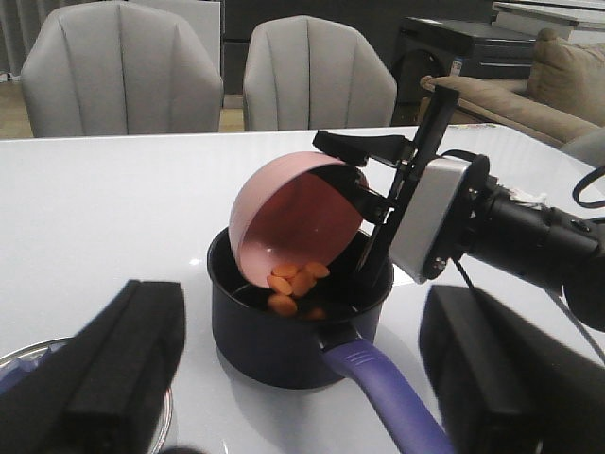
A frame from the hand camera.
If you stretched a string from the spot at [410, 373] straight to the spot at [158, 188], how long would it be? roughly 44.8 cm
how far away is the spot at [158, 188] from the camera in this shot roughly 69.2 cm
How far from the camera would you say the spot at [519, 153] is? roughly 97.7 cm
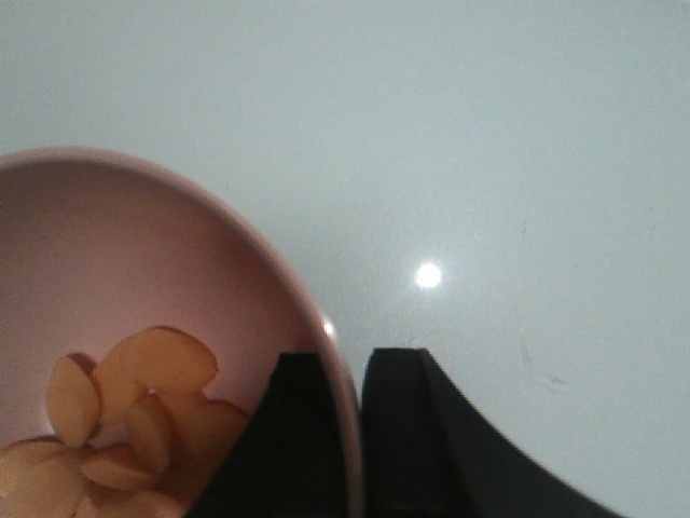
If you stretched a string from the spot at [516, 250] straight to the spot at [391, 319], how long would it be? roughly 10.2 cm
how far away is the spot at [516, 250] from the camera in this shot roughly 37.2 cm
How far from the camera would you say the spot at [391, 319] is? roughly 35.2 cm
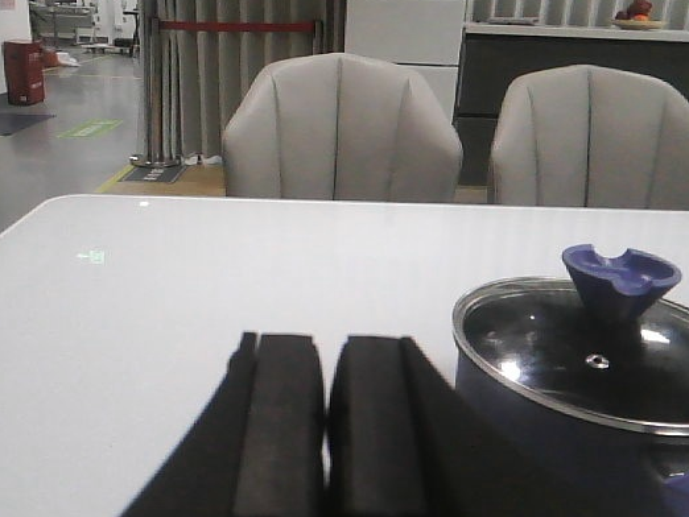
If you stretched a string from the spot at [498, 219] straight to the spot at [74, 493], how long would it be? roughly 64.0 cm
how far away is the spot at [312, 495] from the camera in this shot roughly 7.9 cm
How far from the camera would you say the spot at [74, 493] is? roughly 36.8 cm
